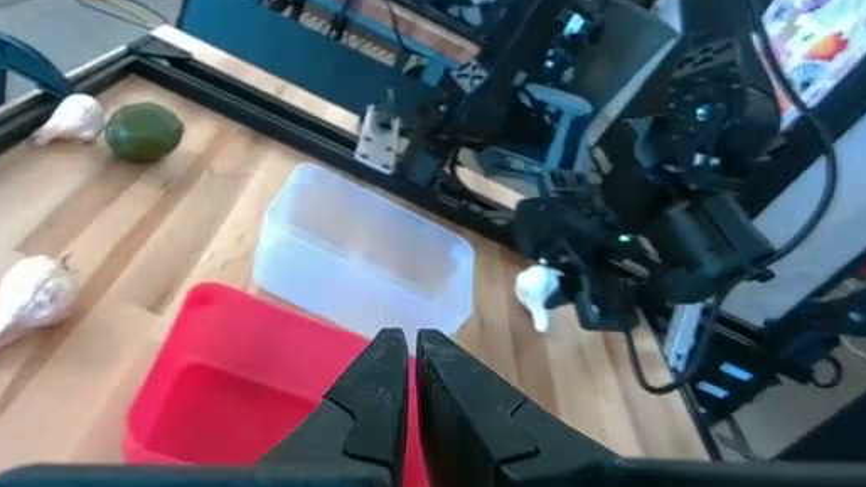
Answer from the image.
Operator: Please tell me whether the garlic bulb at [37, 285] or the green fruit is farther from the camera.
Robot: the green fruit
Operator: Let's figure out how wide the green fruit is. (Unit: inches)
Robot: around 2.7 inches
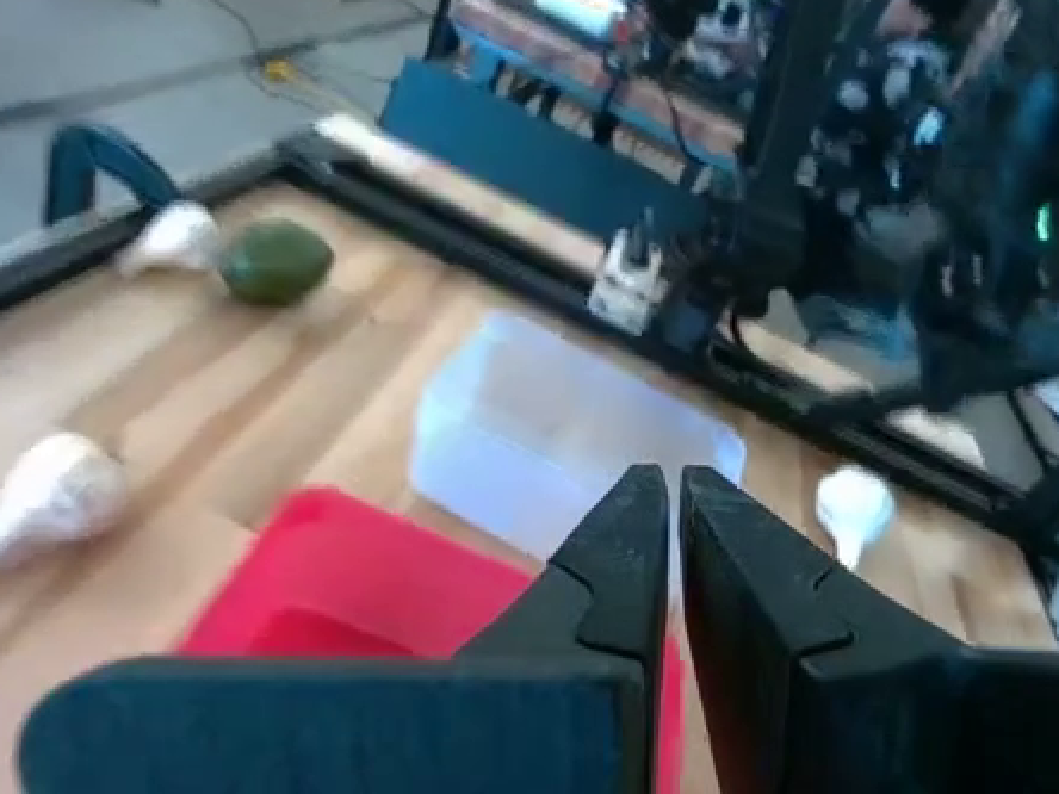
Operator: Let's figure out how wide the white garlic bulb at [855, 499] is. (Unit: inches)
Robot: around 2.1 inches
